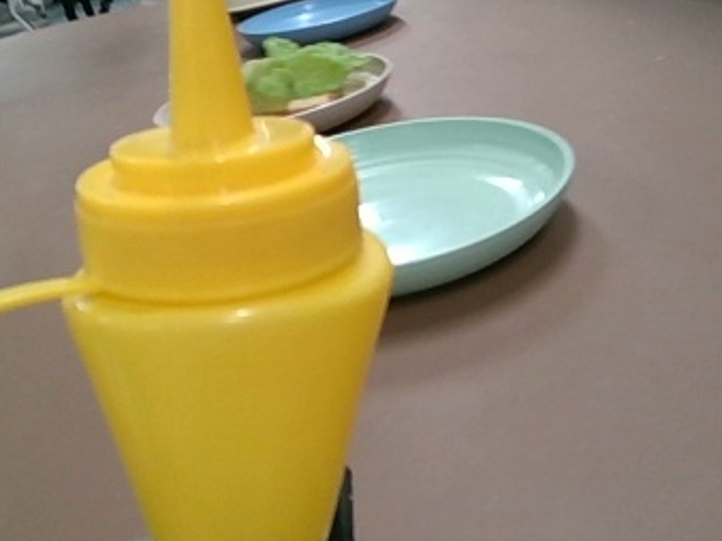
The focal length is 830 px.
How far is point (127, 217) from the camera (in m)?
0.092
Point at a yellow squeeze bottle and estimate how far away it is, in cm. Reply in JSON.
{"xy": [227, 328], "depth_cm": 9.1}
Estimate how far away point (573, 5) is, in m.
0.859
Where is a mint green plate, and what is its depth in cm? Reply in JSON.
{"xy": [460, 191], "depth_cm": 45.3}
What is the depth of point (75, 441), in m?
0.322
